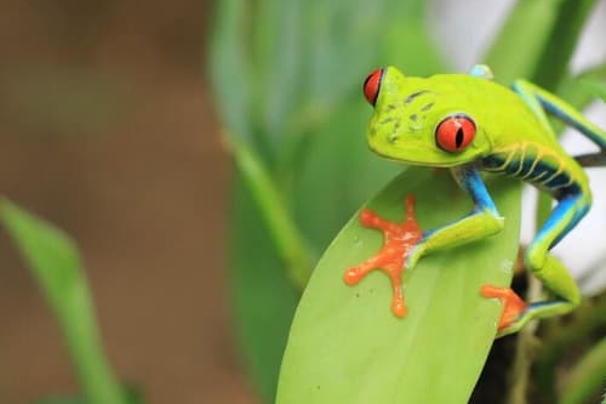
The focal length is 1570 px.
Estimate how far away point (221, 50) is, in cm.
33.8
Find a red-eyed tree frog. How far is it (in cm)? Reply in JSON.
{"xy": [473, 149], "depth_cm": 22.6}
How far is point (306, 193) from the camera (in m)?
0.340
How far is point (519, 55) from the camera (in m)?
0.276
